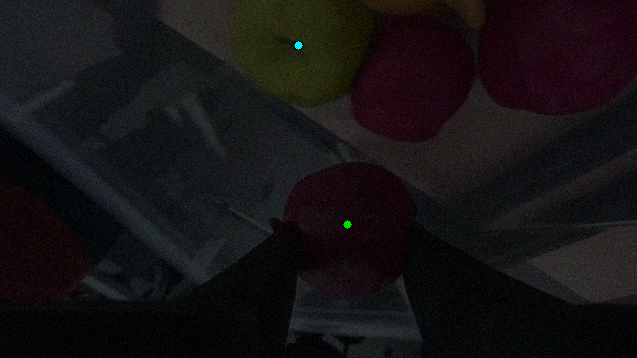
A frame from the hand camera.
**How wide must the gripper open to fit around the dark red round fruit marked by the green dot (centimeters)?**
3.6 cm.

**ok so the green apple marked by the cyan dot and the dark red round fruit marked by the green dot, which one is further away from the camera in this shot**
The green apple.

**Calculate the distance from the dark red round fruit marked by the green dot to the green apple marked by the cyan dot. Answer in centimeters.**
9.1 cm.

